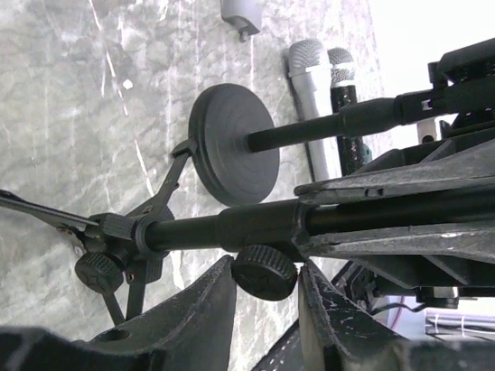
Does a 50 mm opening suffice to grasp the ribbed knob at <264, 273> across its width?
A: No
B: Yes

B

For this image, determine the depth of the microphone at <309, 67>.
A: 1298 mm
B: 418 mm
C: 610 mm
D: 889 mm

B

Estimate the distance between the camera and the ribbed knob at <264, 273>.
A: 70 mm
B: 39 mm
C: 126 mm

C

